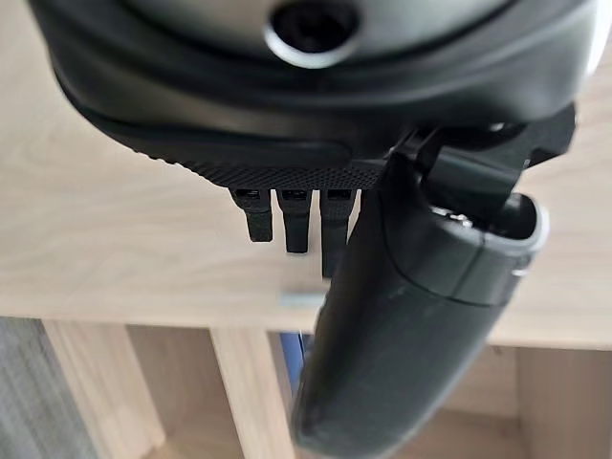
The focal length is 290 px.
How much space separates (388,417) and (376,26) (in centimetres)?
7.3

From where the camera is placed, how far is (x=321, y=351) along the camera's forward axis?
63 mm

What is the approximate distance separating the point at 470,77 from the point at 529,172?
166 mm

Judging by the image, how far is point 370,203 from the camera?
0.057 meters

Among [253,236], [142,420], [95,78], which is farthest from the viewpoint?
[142,420]

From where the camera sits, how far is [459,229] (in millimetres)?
50

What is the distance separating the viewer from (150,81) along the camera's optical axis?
0.050 metres

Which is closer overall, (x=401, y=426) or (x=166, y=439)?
(x=401, y=426)

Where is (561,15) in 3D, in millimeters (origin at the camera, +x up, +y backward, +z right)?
(31, -39, 33)

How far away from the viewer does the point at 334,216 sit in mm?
138

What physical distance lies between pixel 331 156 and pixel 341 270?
0.083 feet

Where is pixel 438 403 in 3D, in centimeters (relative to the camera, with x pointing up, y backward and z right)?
(-3.5, -6.4, 2.6)

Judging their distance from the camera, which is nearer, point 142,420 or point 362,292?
point 362,292

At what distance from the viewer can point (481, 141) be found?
5.6cm

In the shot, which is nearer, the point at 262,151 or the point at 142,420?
the point at 262,151

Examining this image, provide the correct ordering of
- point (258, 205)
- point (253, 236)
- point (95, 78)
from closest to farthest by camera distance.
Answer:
point (95, 78) → point (258, 205) → point (253, 236)

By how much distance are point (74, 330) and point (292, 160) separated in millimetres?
695

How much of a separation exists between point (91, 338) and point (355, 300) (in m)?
0.712

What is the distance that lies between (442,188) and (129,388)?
0.771m

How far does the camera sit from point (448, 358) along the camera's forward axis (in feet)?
0.190

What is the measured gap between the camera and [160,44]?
4.6 cm

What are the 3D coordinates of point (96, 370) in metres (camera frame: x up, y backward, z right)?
(-0.257, -0.575, -0.444)

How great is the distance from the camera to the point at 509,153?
55 mm
